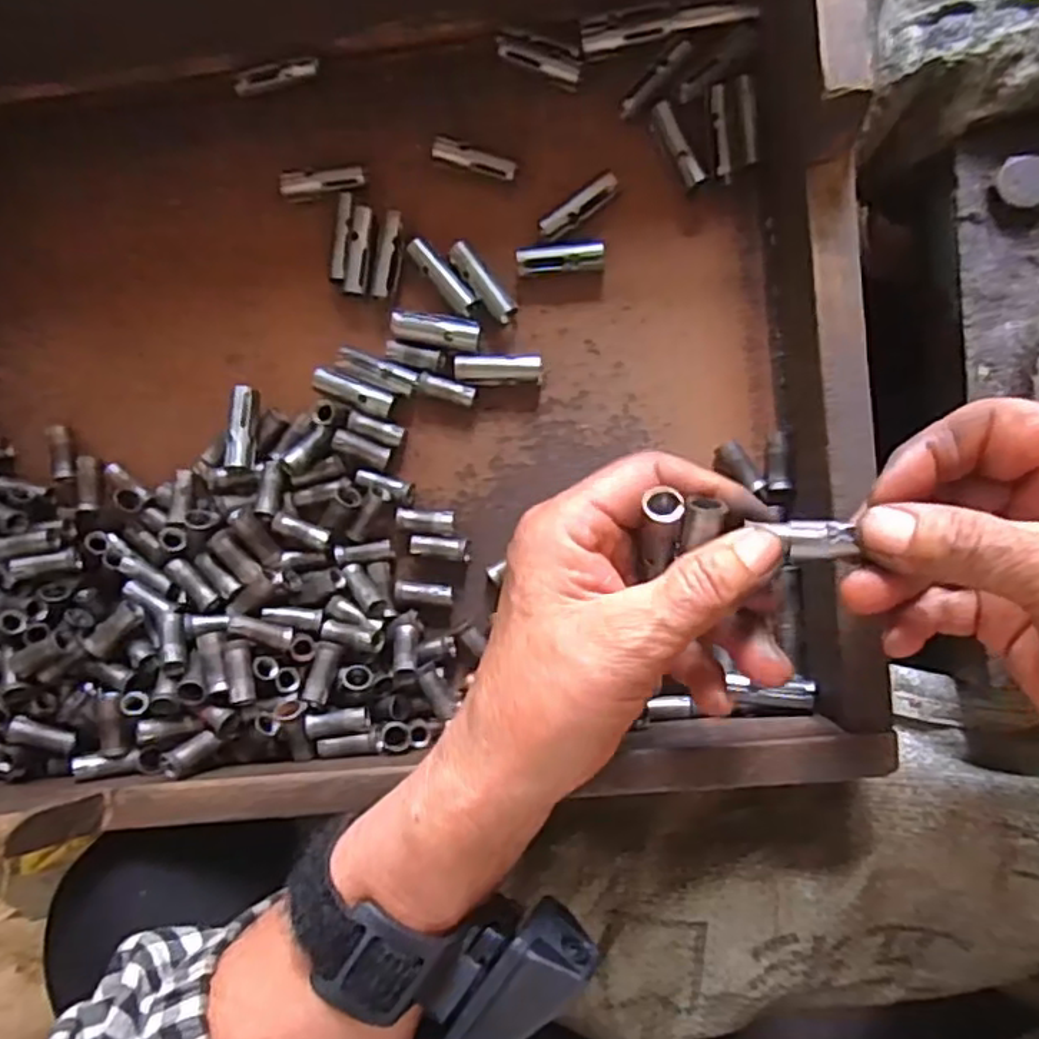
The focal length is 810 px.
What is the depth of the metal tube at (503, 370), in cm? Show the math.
Edges: (452, 371), (543, 370)
True span ≈ 3.9 cm
Apparent span = sqrt((543 - 452)^2 + (371 - 370)^2) = 91 px
Distance = focal length * true span / apparent span = 810 * 3.9 / 91 = 34.7 cm
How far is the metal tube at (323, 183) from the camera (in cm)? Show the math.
Edges: (278, 187), (367, 178)
True span ≈ 3.8 cm
Apparent span = sqrt((367 - 278)^2 + (187 - 178)^2) = 89 px
Distance = focal length * true span / apparent span = 810 * 3.8 / 89 = 34.6 cm
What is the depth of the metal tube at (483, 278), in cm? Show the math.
Edges: (452, 245), (511, 321)
True span ≈ 4.1 cm
Apparent span = sqrt((511 - 452)^2 + (321 - 245)^2) = 96 px
Distance = focal length * true span / apparent span = 810 * 4.1 / 96 = 34.6 cm
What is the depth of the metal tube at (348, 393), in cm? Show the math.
Edges: (312, 375), (391, 409)
True span ≈ 3.7 cm
Apparent span = sqrt((391 - 312)^2 + (409 - 375)^2) = 86 px
Distance = focal length * true span / apparent span = 810 * 3.7 / 86 = 34.8 cm
